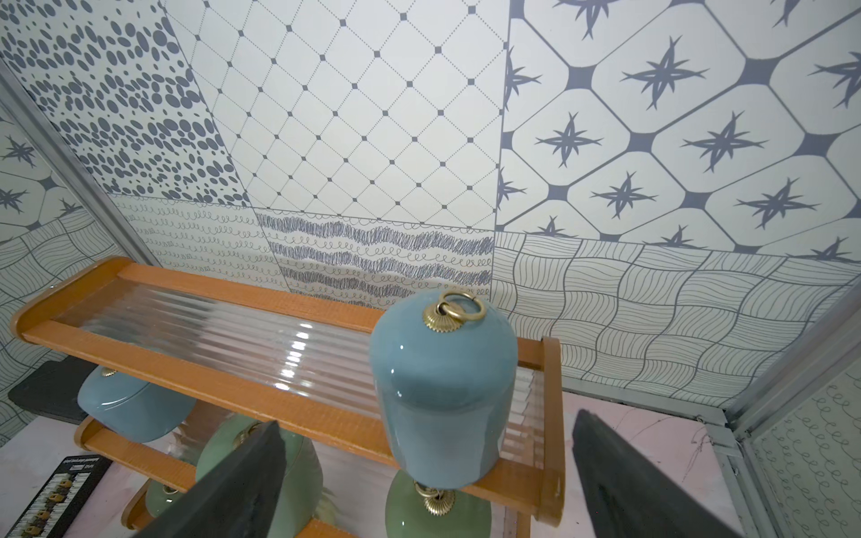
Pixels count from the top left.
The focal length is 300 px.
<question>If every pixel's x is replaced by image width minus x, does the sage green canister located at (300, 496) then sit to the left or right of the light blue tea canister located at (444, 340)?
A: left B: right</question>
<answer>B</answer>
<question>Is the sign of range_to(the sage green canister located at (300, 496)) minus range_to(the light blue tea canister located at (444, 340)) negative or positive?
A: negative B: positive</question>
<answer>B</answer>
